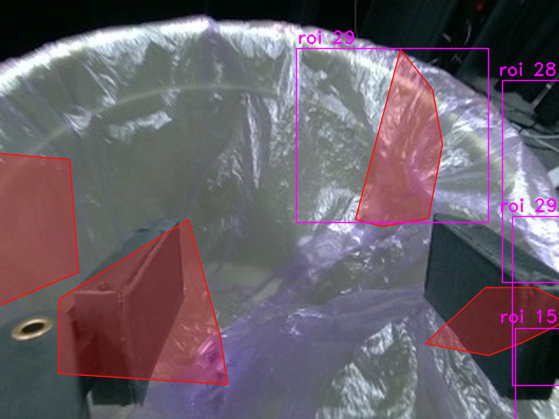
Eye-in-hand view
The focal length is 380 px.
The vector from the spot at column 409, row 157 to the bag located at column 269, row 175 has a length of 76 mm.
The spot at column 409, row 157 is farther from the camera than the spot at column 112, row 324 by 106 mm.
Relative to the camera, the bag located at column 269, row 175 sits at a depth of 212 mm.
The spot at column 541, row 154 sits 1632 mm from the camera.
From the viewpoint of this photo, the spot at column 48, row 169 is 160 mm away.
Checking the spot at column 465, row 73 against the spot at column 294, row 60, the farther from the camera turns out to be the spot at column 465, row 73.
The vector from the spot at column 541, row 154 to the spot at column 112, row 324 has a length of 1956 mm.
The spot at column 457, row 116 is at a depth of 155 mm.
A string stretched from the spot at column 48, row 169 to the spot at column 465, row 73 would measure 1613 mm.
